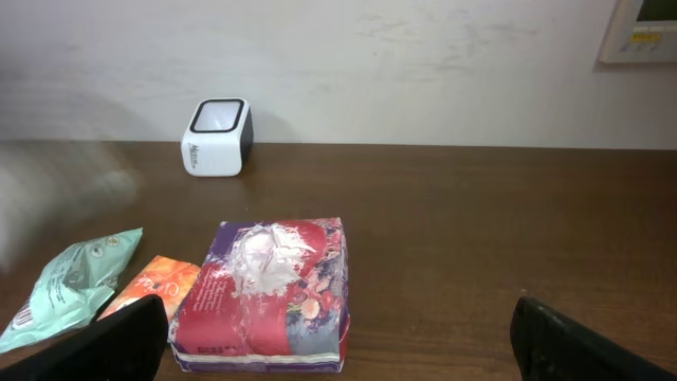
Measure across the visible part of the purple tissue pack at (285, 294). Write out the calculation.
Actual size ~ 11.5 cm
Endpoints: (187, 294), (347, 294)
Size in the image = 347 - 187 = 160 px
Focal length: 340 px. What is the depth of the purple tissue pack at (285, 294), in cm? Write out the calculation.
Depth = focal length * actual size / size in the image = 340 * 11.5 / 160 = 24.4 cm
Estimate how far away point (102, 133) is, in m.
0.68
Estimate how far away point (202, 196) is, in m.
0.48
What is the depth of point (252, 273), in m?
0.26
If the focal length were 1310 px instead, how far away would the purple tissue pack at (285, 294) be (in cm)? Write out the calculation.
Depth = focal length * actual size / size in the image = 1310 * 11.5 / 160 = 94.2 cm
